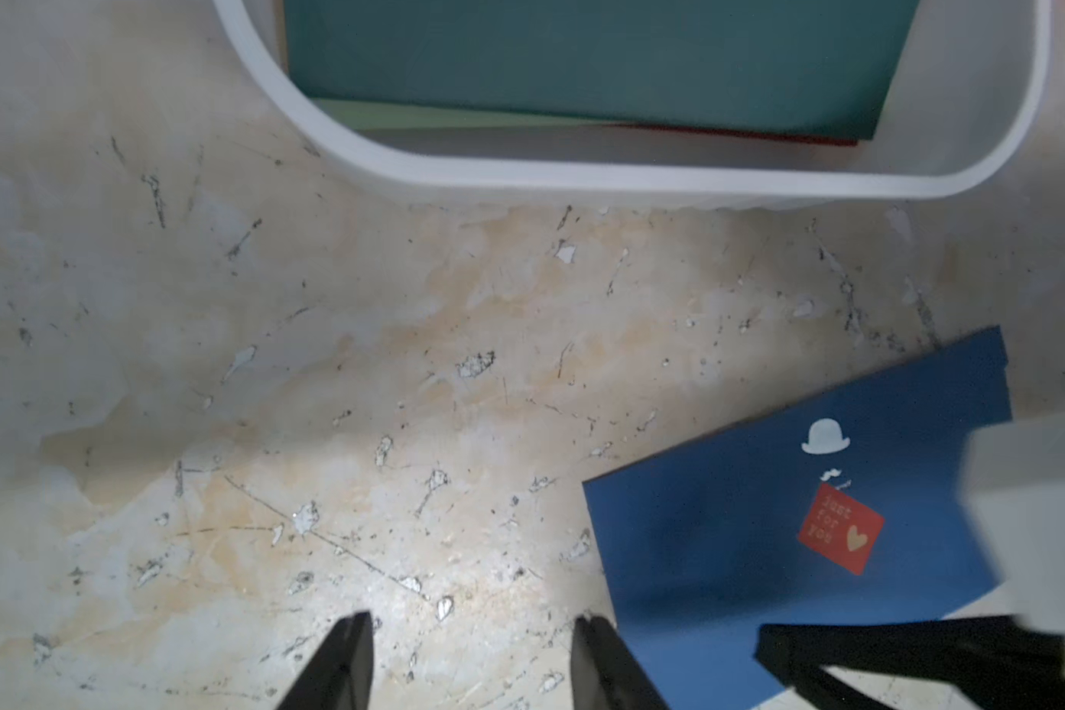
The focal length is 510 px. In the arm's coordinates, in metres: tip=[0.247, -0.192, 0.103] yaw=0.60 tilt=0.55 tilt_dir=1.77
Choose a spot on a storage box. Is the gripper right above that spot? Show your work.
Storage box: pixel (564, 168)
Where the gripper would land: (422, 507)
Offset right in the image ≈ 0.025 m
Offset up in the image ≈ 0.092 m
Image right, in the arm's axes = (cos(yaw), sin(yaw)) = (cos(0.60), sin(0.60)) = (0.825, 0.565)
Image up, in the arm's axes = (-sin(yaw), cos(yaw)) = (-0.565, 0.825)
Move = offset right × image right + offset up × image up = 0.025 × (0.825, 0.565) + 0.092 × (-0.565, 0.825) = (-0.031, 0.090) m
Target = tip + move = (0.247, -0.192) + (-0.031, 0.090) = (0.216, -0.102) m
Length of the move = √((-0.031)² + 0.090²) = 0.095 m
Lined up (within 0.02 m)? 0.095 ≥ 0.02, so no
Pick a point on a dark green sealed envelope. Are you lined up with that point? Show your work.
Dark green sealed envelope: pixel (564, 43)
Where the gripper would land: (422, 507)
Offset right in the image ≈ 0.041 m
Offset up in the image ≈ 0.145 m
Image right, in the arm's axes = (cos(yaw), sin(yaw)) = (cos(0.60), sin(0.60)) = (0.825, 0.565)
Image up, in the arm's axes = (-sin(yaw), cos(yaw)) = (-0.565, 0.825)
Move = offset right × image right + offset up × image up = 0.041 × (0.825, 0.565) + 0.145 × (-0.565, 0.825) = (-0.048, 0.143) m
Target = tip + move = (0.247, -0.192) + (-0.048, 0.143) = (0.199, -0.049) m
Length of the move = √((-0.048)² + 0.143²) = 0.151 m
Lined up (within 0.02 m)? 0.151 ≥ 0.02, so no
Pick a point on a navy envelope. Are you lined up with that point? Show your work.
Navy envelope: pixel (764, 526)
Where the gripper would land: (422, 507)
Offset right in the image ≈ 0.145 m
Offset up in the image ≈ -0.017 m
Image right, in the arm's axes = (cos(yaw), sin(yaw)) = (cos(0.60), sin(0.60)) = (0.825, 0.565)
Image up, in the arm's axes = (-sin(yaw), cos(yaw)) = (-0.565, 0.825)
Move = offset right × image right + offset up × image up = 0.145 × (0.825, 0.565) + (-0.017) × (-0.565, 0.825) = (0.129, 0.068) m
Target = tip + move = (0.247, -0.192) + (0.129, 0.068) = (0.376, -0.124) m
Length of the move = √(0.129² + 0.068²) = 0.146 m
Lined up (within 0.02 m)? 0.146 ≥ 0.02, so no
